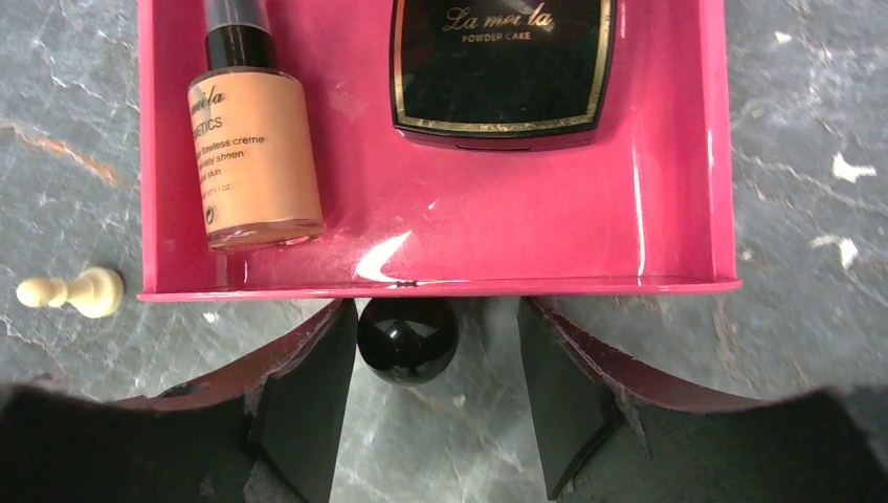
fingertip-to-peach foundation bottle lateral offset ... 54 millimetres to the left
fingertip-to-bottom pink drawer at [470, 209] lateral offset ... 12 millimetres to the right
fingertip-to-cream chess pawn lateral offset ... 147 millimetres to the left
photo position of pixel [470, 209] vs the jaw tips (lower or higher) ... higher
